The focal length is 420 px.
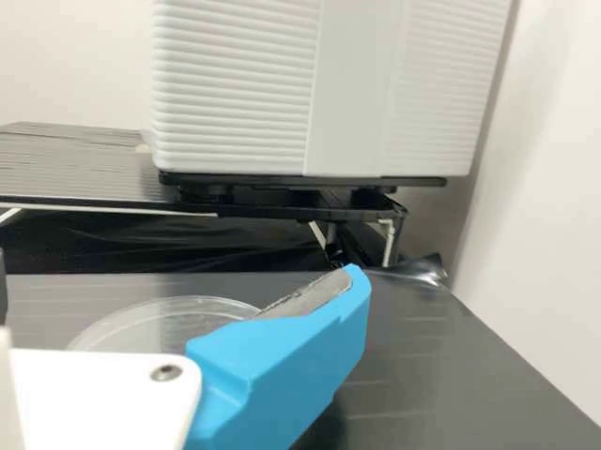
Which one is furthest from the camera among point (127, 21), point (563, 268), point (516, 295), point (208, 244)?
point (127, 21)

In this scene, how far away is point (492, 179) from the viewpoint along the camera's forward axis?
0.457 meters

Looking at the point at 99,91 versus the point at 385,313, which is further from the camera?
the point at 99,91

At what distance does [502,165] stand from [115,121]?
87.8 cm

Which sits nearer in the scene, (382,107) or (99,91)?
(382,107)

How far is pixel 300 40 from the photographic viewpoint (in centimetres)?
34.6

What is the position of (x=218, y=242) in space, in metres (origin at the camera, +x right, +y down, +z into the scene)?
(-0.147, 0.033, 0.761)

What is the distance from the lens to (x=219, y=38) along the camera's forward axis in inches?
12.94

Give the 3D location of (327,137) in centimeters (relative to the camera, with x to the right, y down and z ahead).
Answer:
(2.4, -7.8, 38.1)

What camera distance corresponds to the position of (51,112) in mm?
981

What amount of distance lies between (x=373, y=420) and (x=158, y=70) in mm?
290

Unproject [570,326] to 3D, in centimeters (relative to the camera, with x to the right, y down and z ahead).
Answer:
(23.8, 9.1, 37.5)

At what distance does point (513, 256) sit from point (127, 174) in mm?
445

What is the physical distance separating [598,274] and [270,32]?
13.00 inches

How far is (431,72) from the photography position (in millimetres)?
393

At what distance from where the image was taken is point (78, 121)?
997mm

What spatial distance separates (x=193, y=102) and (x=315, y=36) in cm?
11.3

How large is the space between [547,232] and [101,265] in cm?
60.2

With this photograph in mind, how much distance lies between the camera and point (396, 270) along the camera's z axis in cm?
29.1

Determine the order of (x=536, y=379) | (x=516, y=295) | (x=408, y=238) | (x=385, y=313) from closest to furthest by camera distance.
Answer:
(x=536, y=379) < (x=385, y=313) < (x=516, y=295) < (x=408, y=238)

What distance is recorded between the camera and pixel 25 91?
96.2cm

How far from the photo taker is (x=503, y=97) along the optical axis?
17.22 inches

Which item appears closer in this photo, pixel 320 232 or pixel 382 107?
pixel 382 107
